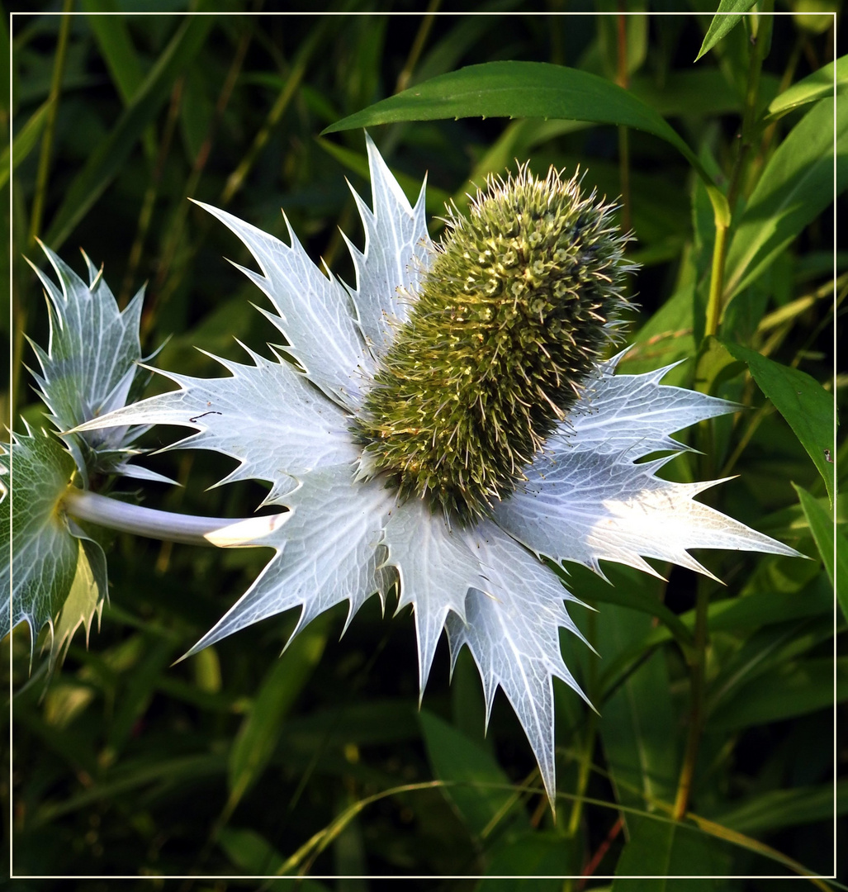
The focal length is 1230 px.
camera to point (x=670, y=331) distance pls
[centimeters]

16.5 cm

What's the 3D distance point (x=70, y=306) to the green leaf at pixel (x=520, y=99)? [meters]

0.057 m

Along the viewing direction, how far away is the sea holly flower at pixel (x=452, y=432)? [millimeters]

135 mm

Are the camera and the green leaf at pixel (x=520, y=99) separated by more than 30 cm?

no

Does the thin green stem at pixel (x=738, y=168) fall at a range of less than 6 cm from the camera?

no

